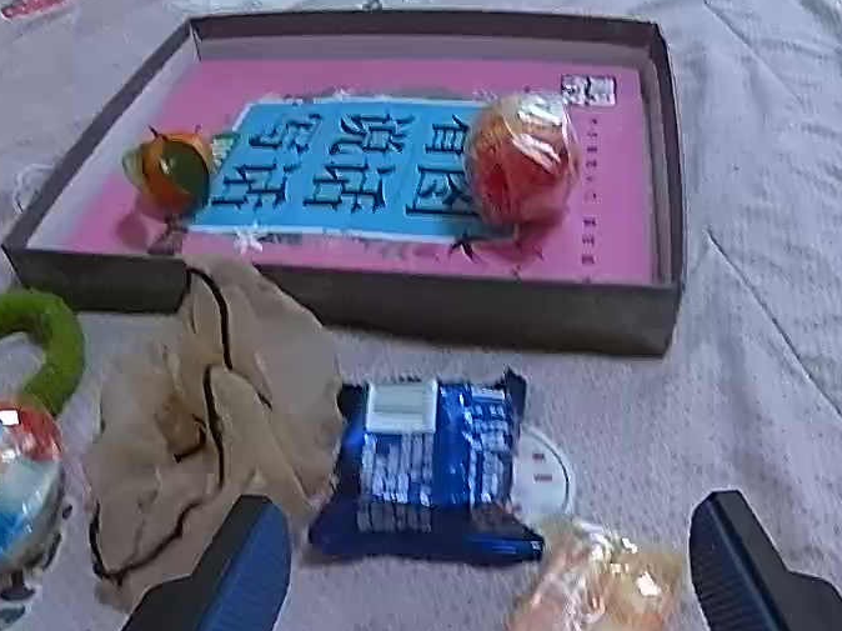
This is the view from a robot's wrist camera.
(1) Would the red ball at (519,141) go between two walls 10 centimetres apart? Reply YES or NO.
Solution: YES
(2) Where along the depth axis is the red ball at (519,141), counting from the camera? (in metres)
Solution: about 0.305 metres
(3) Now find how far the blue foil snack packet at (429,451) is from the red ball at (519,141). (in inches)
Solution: about 5.4 inches
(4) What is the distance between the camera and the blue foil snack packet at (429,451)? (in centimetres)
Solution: about 22.7 centimetres
